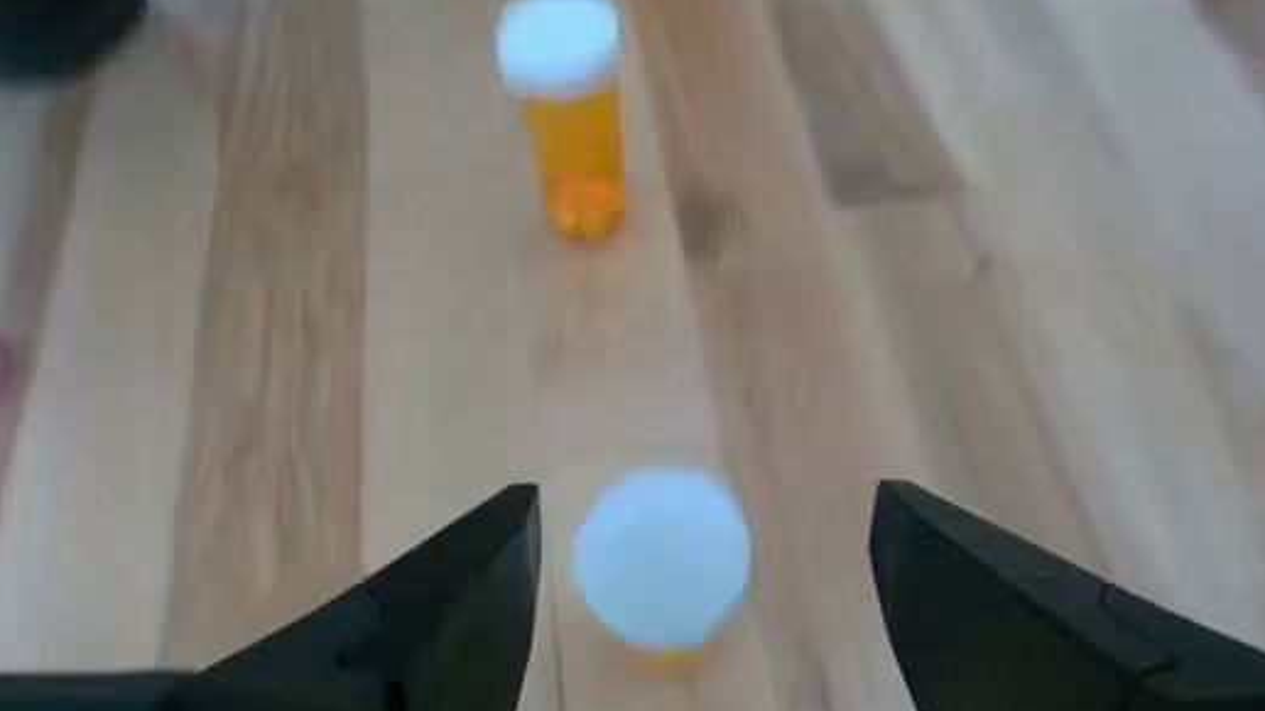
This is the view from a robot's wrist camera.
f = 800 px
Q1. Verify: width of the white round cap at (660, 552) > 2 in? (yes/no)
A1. No.

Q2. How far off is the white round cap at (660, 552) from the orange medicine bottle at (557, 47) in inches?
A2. Approx. 4.4 in.

